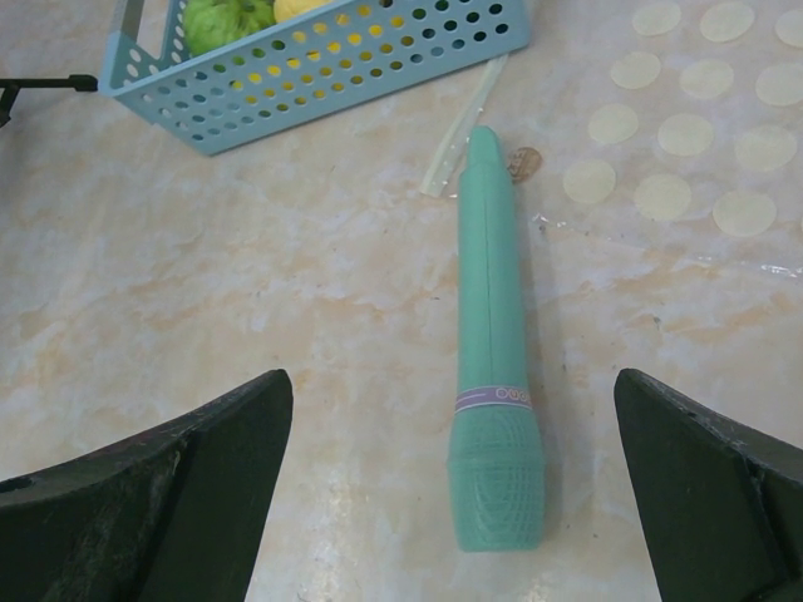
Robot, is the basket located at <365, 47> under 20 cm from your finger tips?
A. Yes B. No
B.
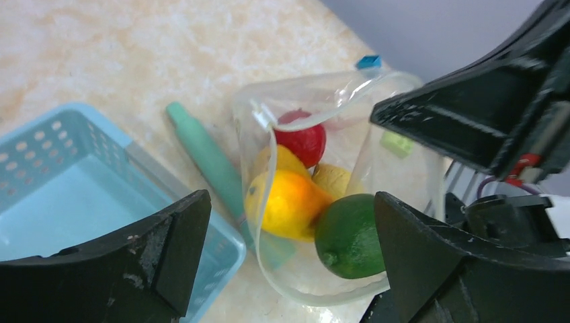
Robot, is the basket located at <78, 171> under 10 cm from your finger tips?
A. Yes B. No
B.
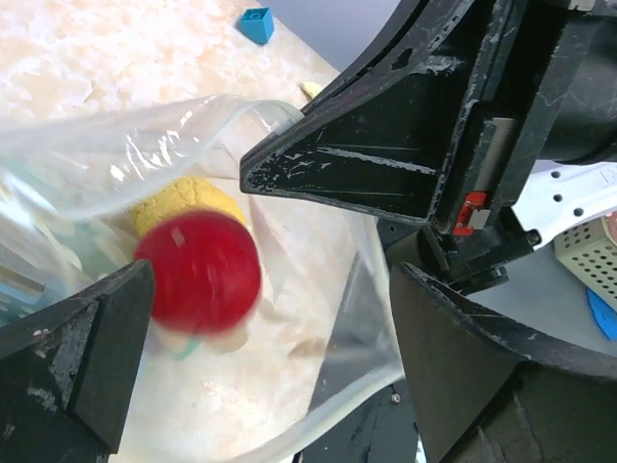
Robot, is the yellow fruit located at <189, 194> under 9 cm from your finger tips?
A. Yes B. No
B.
